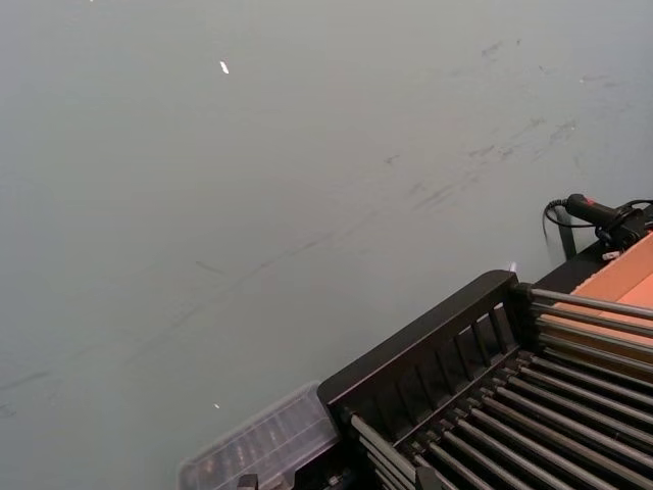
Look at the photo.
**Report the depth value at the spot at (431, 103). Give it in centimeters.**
44.1 centimeters.

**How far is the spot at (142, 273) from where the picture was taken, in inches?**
15.2 inches.

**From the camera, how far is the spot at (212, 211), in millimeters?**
386 millimeters.

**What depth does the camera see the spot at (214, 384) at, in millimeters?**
448 millimeters.

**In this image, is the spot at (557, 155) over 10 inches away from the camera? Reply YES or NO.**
YES.

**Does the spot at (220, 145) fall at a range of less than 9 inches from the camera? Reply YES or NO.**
NO.

